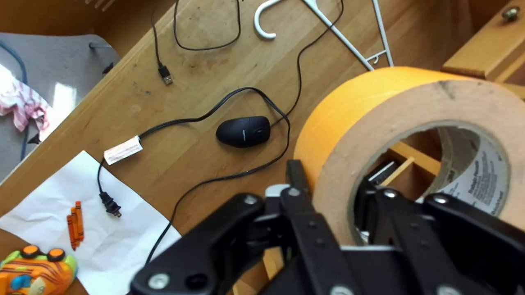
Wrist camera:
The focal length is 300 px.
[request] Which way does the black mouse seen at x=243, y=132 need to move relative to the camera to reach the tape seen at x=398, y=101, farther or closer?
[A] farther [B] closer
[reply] [B] closer
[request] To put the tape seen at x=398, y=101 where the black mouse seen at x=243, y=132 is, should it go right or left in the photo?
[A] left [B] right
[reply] [A] left
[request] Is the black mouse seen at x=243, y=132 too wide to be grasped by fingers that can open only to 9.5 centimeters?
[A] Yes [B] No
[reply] [B] No
